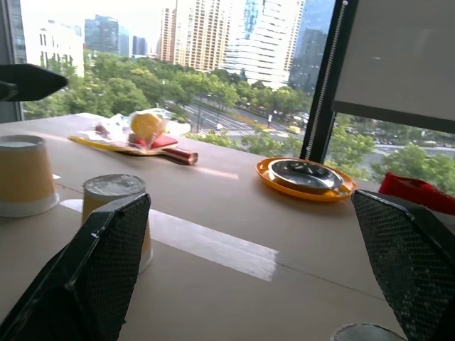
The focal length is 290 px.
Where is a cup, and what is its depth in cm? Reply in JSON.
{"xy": [27, 187], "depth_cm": 34.9}
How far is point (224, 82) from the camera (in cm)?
100.3
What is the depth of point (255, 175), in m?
0.581
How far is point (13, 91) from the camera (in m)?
0.192
